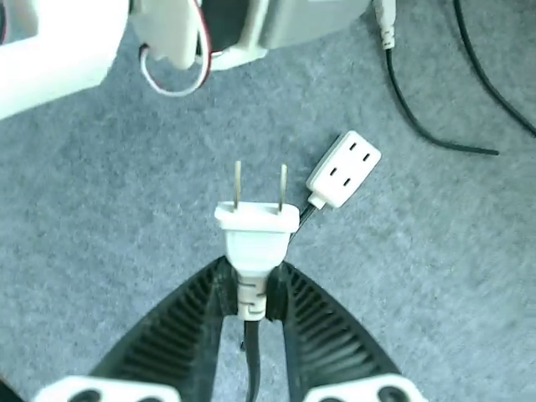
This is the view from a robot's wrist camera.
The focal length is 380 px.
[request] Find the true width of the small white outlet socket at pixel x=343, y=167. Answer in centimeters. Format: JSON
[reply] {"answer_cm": 3.2}
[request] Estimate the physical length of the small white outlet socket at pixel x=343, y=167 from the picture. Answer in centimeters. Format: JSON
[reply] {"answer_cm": 5.6}
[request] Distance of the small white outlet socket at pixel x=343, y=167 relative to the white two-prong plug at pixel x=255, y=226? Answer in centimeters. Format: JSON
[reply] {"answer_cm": 14.5}
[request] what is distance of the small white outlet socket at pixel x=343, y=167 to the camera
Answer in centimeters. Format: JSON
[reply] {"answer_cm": 25.4}
